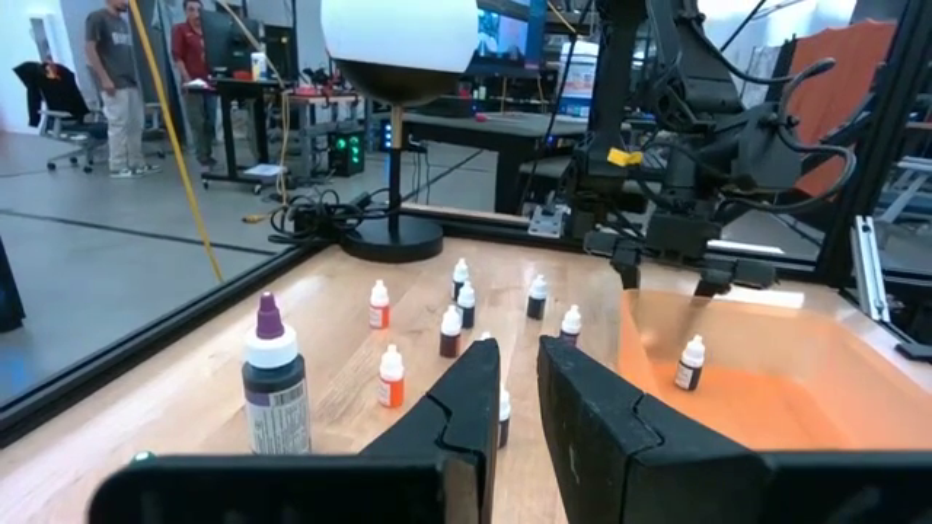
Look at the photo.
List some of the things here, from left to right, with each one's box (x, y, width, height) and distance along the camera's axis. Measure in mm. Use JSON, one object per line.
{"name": "black office chair", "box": [15, 63, 93, 110], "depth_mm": 4418}
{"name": "black desk", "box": [191, 79, 90, 110], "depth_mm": 3896}
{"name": "computer monitor", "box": [201, 10, 60, 67], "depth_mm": 3931}
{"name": "purple dye bottle", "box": [242, 293, 68, 163], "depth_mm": 262}
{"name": "computer monitor", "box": [264, 25, 35, 55], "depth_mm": 4156}
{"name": "white globe lamp", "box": [320, 0, 159, 262], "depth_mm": 544}
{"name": "small dropper bottle", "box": [370, 279, 20, 50], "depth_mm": 468}
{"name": "small dropper bottle", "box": [379, 345, 26, 63], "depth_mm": 360}
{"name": "black desk", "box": [403, 114, 184, 100], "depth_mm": 1130}
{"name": "small dropper bottle", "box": [440, 306, 22, 52], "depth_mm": 424}
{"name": "small dropper bottle", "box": [451, 258, 18, 43], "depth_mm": 542}
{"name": "small dropper bottle", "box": [457, 279, 19, 50], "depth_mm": 481}
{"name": "computer monitor", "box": [466, 0, 82, 77], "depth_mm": 1492}
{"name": "small dropper bottle", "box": [527, 275, 21, 45], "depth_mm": 512}
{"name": "small dropper bottle", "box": [559, 304, 22, 42], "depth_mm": 443}

